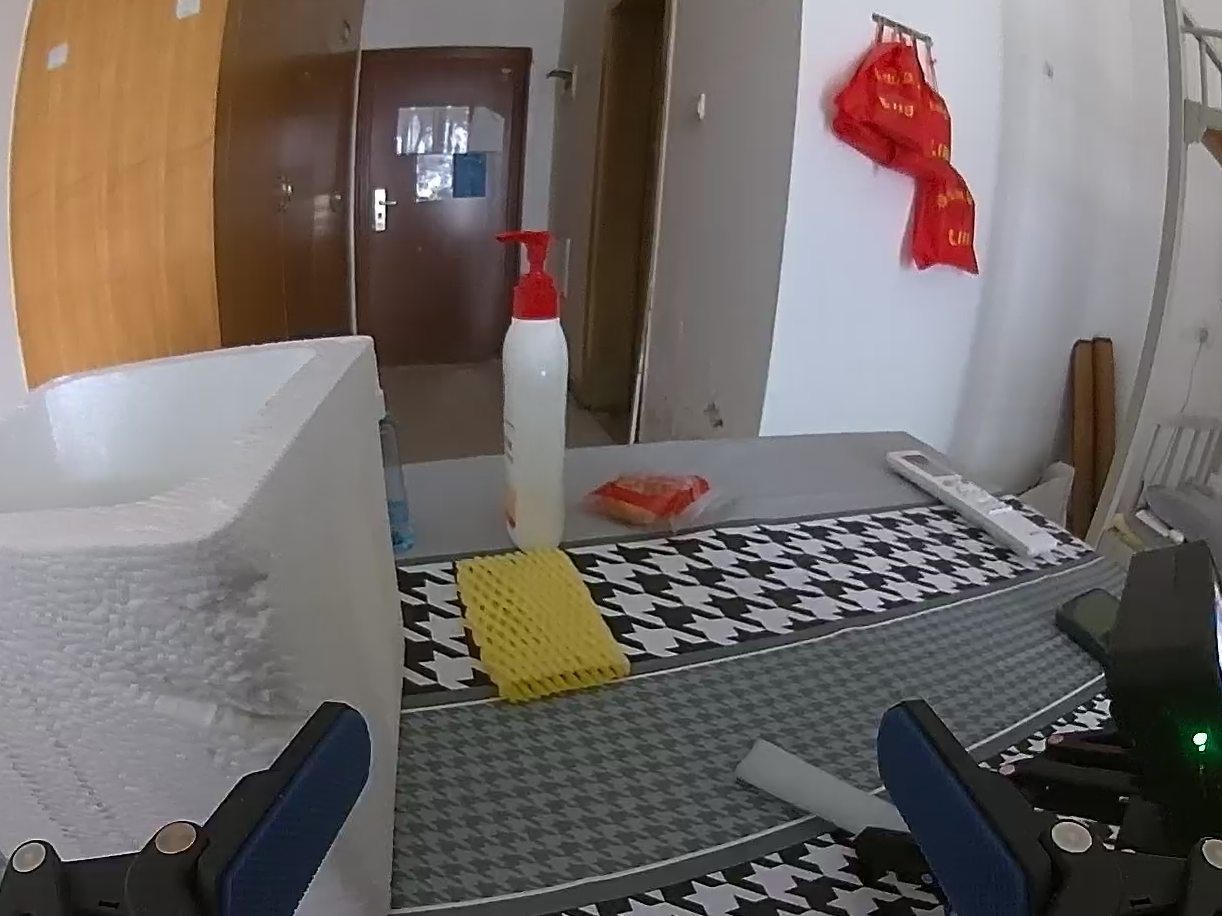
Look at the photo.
### I'm trying to tell which is farther from the camera, the white styrofoam box at column 103, row 613 or the yellow ridged sponge at column 542, row 635.
the yellow ridged sponge

### Depth to the white remote at column 997, row 518, please. Roughly is fine.
45 cm

### How far is the yellow ridged sponge at column 542, row 635 located from the white remote at column 997, row 518? Roughly is fine.
39 cm

### Would a ruler show the yellow ridged sponge at column 542, row 635 as wider than 5.1 cm?
yep

